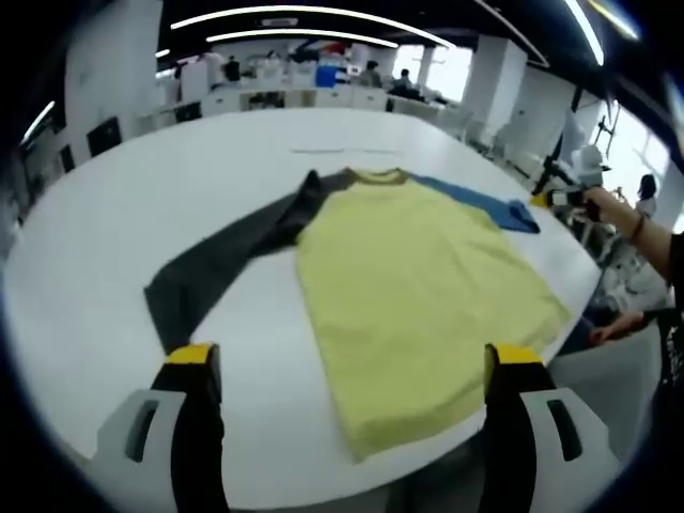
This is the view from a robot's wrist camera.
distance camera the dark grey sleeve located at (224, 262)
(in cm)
~22.8 cm
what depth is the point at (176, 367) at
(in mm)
~65 mm
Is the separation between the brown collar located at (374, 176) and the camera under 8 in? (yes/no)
no
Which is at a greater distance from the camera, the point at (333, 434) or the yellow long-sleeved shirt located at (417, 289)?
the yellow long-sleeved shirt located at (417, 289)
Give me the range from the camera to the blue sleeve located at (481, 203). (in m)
~0.425 m
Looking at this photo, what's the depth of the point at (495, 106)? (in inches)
~110.9 in
